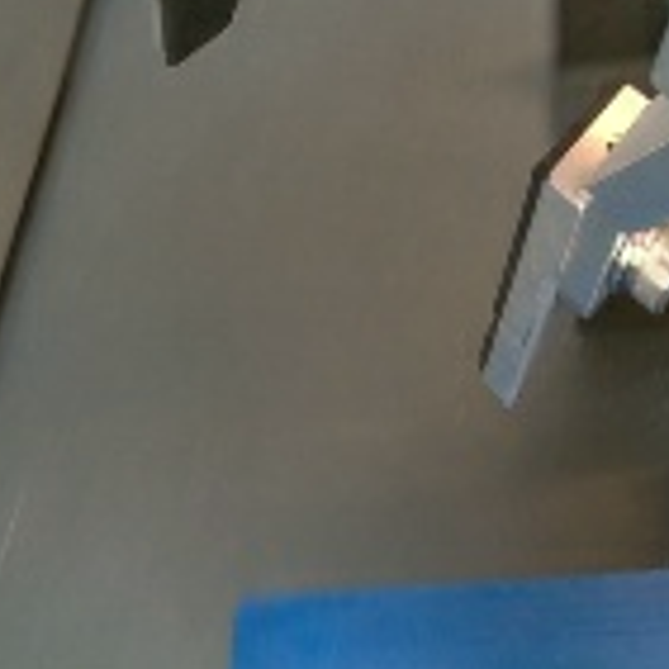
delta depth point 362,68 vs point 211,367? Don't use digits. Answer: Forty-three millimetres.
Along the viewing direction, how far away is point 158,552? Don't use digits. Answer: Two hundred twenty-eight millimetres.
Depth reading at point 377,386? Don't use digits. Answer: Two hundred thirty-eight millimetres.
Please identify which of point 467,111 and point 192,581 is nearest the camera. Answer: Point 192,581.
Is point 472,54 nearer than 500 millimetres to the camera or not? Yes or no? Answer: Yes.
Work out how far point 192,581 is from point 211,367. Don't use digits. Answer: Fifty-six millimetres.
